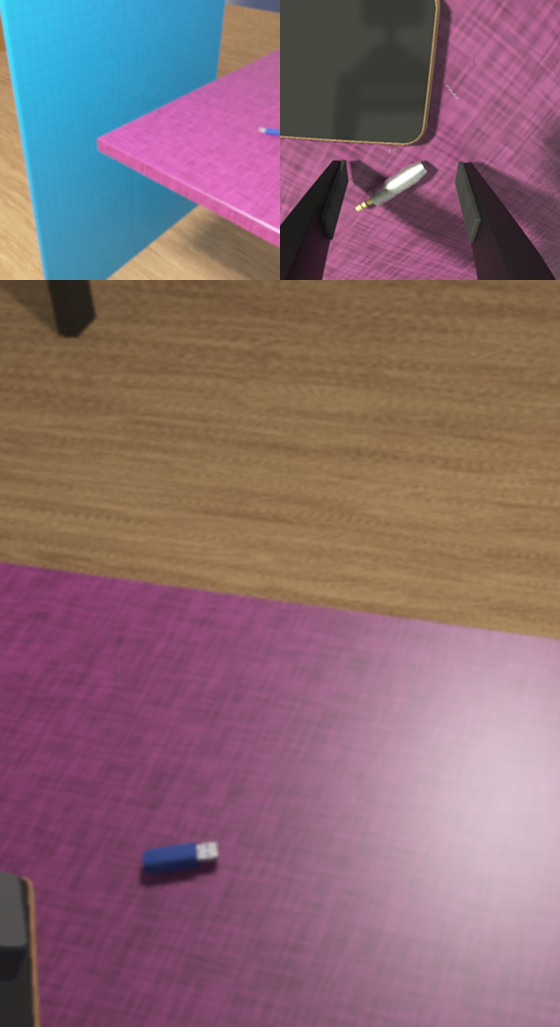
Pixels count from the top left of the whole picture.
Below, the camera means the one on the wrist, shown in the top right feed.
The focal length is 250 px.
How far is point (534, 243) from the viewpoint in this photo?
0.18 meters

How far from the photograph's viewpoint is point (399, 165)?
0.432 ft

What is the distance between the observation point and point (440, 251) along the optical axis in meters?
0.17

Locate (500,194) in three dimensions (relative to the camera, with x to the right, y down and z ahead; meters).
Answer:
(0.050, 0.034, 0.150)

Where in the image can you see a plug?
(395, 185)

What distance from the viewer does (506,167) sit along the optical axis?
0.458 ft

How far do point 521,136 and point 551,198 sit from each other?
64 millimetres

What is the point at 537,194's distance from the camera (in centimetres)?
15.5

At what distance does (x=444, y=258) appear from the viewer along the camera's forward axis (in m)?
0.18

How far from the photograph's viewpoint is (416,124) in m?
0.11

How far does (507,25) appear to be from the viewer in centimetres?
10.1

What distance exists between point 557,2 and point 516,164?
0.297ft

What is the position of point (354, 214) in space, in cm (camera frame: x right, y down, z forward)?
(-4.0, 4.6, 14.7)

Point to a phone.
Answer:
(302,59)
